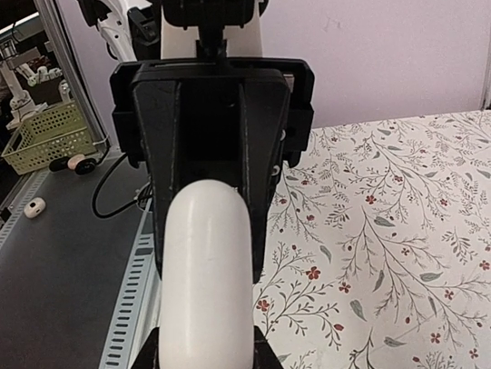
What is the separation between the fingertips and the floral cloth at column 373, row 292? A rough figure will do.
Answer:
315 mm
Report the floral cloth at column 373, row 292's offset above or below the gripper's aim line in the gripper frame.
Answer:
169 mm down
